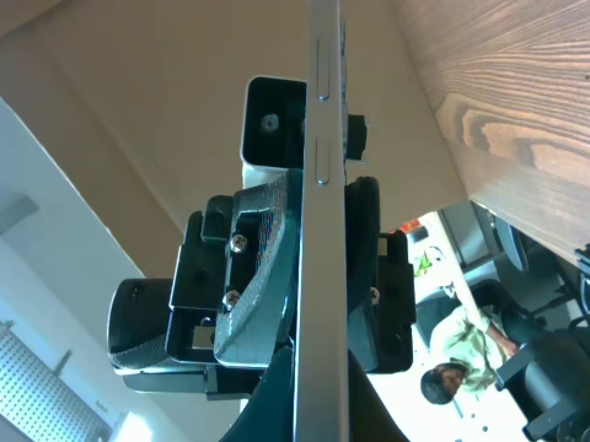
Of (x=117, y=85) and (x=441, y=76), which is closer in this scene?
(x=441, y=76)

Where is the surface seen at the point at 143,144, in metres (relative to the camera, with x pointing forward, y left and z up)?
(0.818, 0.304, 0.155)

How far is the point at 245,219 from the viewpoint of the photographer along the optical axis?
0.152 metres

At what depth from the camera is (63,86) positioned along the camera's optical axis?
0.785m

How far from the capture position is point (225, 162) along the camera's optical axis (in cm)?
82.3

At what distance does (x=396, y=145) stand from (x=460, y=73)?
0.238m

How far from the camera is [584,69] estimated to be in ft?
1.027

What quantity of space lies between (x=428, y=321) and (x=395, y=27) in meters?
1.886

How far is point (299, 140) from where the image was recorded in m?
0.184

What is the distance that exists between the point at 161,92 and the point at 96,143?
0.576ft

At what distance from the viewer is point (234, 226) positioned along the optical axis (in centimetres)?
15.5

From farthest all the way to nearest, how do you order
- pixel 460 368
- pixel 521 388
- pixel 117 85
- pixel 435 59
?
pixel 460 368 > pixel 117 85 > pixel 435 59 > pixel 521 388

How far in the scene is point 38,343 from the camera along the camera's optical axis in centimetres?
209.5

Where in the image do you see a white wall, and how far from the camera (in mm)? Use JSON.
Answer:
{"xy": [12, 172], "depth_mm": 2118}

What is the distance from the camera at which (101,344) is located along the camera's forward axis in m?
2.458

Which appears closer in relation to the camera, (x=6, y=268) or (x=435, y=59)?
(x=435, y=59)

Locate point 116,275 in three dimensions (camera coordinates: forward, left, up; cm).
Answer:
(233.1, 101.8, -31.3)

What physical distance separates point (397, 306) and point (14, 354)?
7.648ft
